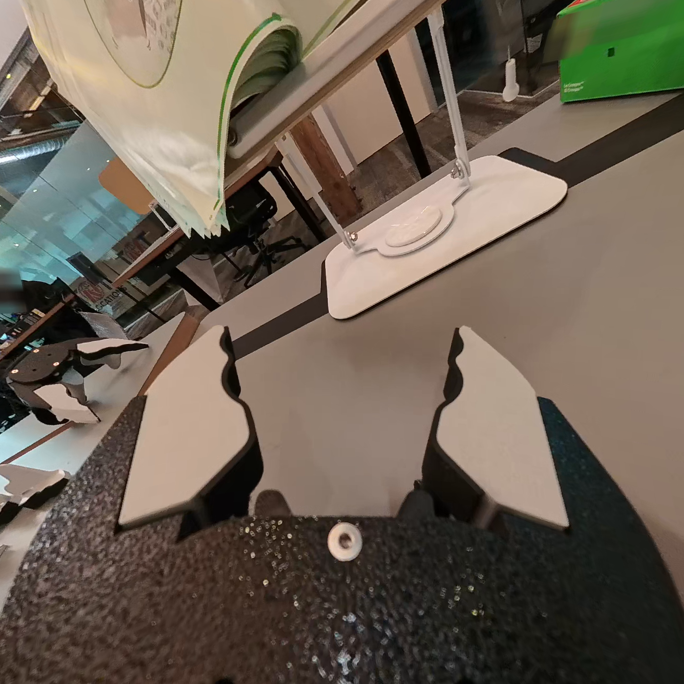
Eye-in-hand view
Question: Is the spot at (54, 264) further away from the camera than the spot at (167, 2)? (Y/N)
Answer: Y

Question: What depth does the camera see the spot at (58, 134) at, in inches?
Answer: 120.5in

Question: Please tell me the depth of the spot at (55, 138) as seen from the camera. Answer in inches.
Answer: 121.2in

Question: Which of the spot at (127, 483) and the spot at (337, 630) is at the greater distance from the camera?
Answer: the spot at (127, 483)

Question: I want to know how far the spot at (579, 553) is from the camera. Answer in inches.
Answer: 2.0in

